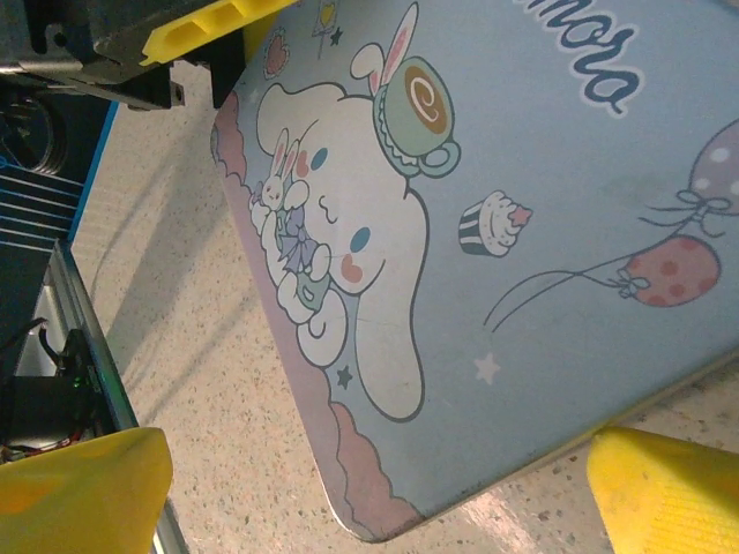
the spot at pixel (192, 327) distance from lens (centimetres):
34
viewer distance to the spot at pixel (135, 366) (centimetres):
40
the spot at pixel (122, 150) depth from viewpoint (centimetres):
52
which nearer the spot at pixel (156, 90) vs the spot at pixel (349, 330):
spot at pixel (349, 330)
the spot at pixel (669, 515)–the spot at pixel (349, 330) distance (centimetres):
8
